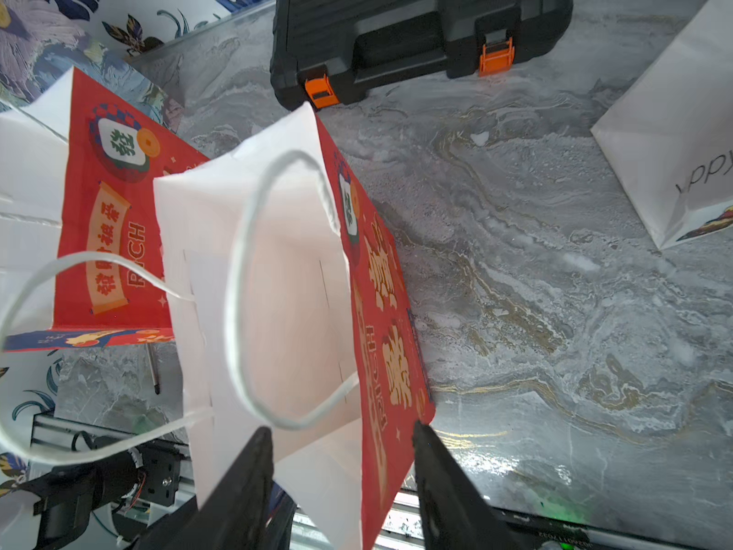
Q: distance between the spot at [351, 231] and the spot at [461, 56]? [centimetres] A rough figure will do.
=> Approximately 34 cm.
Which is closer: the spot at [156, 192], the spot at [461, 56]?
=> The spot at [156, 192].
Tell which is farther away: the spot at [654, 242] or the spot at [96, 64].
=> The spot at [96, 64].
